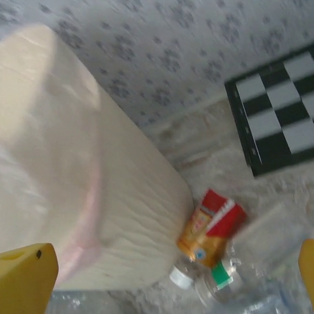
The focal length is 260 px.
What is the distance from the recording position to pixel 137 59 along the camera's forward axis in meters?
0.461

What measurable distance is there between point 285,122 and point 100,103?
0.261m

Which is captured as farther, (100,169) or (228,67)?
(228,67)

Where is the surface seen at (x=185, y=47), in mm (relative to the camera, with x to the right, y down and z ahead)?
(50, -193, 446)

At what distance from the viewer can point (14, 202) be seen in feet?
0.539

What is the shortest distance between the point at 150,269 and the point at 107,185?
0.171m

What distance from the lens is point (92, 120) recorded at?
0.209 m

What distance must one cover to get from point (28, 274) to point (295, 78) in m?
0.417

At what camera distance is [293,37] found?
43.7cm

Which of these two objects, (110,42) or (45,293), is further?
(110,42)

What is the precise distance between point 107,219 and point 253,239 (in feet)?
0.562

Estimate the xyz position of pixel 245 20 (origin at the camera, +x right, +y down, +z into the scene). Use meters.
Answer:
(0.147, -0.227, 0.411)

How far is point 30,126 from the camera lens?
6.60 inches

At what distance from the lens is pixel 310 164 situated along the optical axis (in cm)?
34.3

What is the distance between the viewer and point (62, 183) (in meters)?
0.185

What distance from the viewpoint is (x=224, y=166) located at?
415 mm

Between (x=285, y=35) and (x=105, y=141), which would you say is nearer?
(x=105, y=141)

